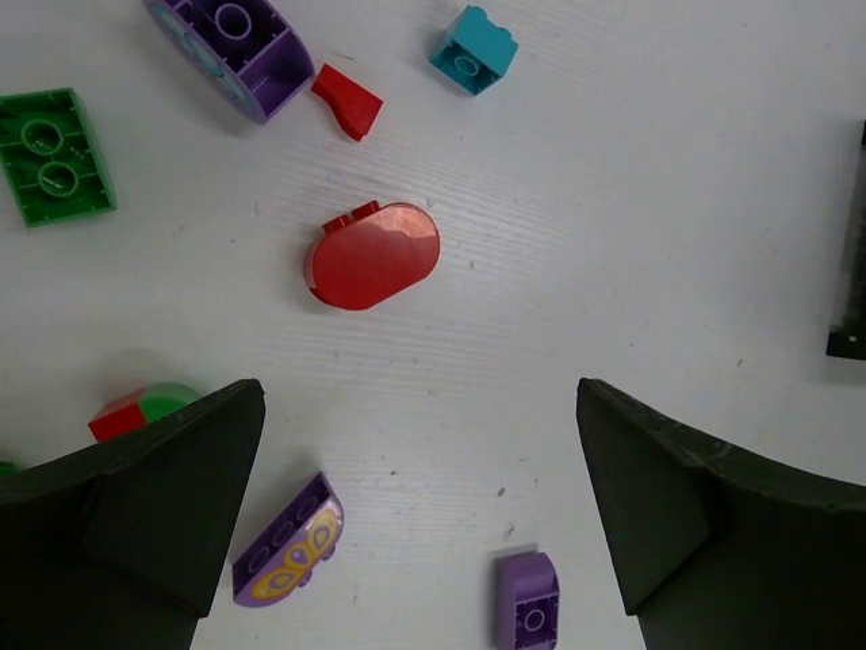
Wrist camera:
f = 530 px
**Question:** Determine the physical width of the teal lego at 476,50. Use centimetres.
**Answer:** That'd be about 3.4 cm.

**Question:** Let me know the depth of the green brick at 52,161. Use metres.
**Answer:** It's 0.205 m away.

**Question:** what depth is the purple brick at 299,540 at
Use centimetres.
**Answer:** It's roughly 24.2 cm from the lens.

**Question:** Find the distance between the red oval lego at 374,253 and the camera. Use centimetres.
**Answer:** About 24.3 cm.

